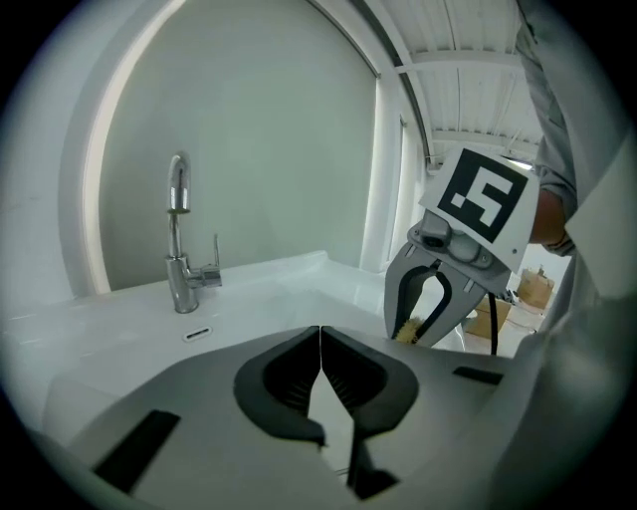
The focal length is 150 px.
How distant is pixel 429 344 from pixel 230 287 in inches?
15.24

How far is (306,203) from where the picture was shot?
682 mm

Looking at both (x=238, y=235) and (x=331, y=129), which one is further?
(x=331, y=129)

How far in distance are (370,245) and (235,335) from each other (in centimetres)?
127.9

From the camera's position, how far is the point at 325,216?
821 millimetres

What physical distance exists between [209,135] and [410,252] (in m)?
0.570

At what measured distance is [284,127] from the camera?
0.486 m

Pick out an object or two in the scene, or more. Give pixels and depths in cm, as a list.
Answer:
- tap [181, 284]: 20.8 cm

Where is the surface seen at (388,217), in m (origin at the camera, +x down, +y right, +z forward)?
(-0.318, 0.611, 1.203)

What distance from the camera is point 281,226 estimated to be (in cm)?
60.3

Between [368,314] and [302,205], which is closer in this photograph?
[368,314]

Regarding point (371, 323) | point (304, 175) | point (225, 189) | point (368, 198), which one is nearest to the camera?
point (371, 323)

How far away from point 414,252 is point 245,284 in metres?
0.370

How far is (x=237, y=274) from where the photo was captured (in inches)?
13.99

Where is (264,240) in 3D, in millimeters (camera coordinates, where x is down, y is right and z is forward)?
(-53, -206, 555)

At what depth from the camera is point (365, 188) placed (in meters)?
1.147

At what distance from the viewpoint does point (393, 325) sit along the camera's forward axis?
0.467 ft

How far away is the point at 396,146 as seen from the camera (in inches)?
42.03
